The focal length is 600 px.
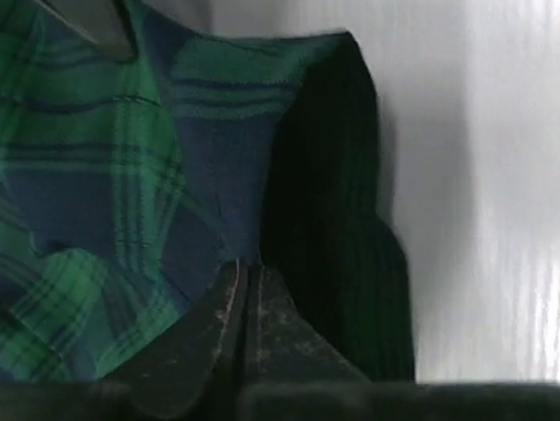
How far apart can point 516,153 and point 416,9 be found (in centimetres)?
6.4

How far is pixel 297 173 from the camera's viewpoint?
21.0 cm

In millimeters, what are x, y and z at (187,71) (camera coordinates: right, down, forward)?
(-30, -45, 193)

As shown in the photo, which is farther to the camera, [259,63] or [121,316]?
[121,316]

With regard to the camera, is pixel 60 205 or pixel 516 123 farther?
pixel 60 205

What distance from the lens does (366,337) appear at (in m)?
0.22

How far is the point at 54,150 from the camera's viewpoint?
267 mm

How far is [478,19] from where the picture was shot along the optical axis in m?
0.21

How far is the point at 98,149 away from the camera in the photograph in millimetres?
257

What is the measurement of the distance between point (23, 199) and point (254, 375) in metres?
0.22

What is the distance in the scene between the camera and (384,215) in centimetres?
24.3

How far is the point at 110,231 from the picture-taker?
25.5 cm

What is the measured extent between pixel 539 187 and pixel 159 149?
0.14 m

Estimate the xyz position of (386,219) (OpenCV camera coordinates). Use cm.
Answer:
(4.3, 0.4, 24.3)

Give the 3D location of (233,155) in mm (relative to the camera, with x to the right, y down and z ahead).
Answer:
(-14, -16, 175)

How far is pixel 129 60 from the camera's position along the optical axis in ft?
0.77

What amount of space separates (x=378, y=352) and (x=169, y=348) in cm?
15.0

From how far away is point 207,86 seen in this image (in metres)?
0.19

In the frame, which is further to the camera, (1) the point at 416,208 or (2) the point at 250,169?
(1) the point at 416,208

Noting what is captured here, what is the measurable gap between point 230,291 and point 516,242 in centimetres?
13.5

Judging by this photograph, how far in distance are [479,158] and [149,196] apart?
0.13m

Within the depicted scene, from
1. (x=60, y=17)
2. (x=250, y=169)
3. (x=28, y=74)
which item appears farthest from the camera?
(x=28, y=74)

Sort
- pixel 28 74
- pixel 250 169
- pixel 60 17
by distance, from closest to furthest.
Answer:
pixel 250 169 → pixel 60 17 → pixel 28 74
